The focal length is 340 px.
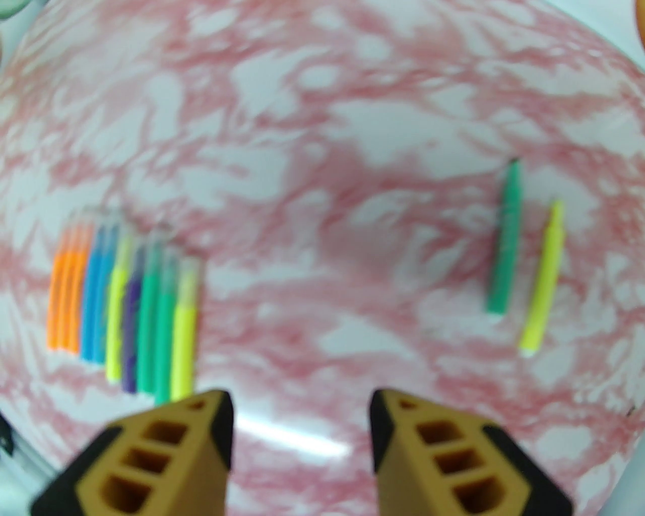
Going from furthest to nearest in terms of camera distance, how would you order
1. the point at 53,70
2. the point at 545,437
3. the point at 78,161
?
the point at 53,70, the point at 78,161, the point at 545,437

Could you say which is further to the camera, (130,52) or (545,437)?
(130,52)

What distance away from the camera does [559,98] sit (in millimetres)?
216

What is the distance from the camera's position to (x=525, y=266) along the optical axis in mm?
206

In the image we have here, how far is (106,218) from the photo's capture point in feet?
0.833

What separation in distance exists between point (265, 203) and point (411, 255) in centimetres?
10.7

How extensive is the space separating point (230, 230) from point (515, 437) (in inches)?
11.01

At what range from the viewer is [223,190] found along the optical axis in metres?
0.242

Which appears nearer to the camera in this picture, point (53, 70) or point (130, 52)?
point (130, 52)

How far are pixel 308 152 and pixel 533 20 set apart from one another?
0.310 meters

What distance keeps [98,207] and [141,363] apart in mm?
142

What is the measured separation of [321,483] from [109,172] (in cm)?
31.4

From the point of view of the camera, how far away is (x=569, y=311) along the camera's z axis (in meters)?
0.195

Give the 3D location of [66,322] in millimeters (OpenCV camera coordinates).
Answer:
(-209, 69, 235)

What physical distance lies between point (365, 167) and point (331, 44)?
0.119 m

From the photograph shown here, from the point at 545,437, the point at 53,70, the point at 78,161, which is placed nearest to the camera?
the point at 545,437

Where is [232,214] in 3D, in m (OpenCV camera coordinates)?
(-0.050, -0.021, 0.239)

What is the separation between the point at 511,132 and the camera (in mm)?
219

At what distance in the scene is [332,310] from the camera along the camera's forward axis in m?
0.221

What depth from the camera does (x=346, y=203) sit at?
0.751 ft

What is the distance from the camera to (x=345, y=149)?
9.21 inches

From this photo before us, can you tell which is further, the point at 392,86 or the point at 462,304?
the point at 392,86

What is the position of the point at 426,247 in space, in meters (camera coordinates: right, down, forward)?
(0.084, 0.002, 0.218)
